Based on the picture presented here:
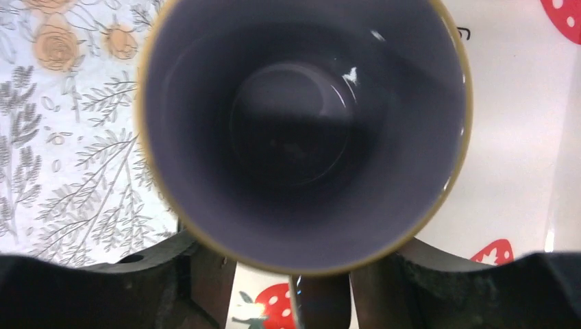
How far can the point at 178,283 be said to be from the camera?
68 millimetres

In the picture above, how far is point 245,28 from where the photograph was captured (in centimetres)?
9.9

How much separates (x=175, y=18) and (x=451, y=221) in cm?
20.0

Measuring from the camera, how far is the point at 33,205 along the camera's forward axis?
191 millimetres

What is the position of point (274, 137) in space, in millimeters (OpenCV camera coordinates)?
(-9, -15, 147)

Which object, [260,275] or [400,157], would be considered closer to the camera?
[400,157]

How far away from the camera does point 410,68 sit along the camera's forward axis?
0.288 ft

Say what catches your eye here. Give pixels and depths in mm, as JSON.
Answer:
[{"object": "upright purple-lined cup", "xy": [301, 130], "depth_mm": 145}]

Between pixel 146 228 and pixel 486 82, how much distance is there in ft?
0.798

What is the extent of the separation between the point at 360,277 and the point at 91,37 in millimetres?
207

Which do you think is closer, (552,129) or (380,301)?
(380,301)

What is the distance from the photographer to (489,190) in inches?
7.82

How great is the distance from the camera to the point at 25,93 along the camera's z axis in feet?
0.604

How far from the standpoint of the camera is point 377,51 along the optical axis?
97 millimetres

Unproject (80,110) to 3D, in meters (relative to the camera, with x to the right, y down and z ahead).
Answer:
(-0.135, -0.036, 0.186)

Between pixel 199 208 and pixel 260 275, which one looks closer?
pixel 199 208

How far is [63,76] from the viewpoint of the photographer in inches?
7.24
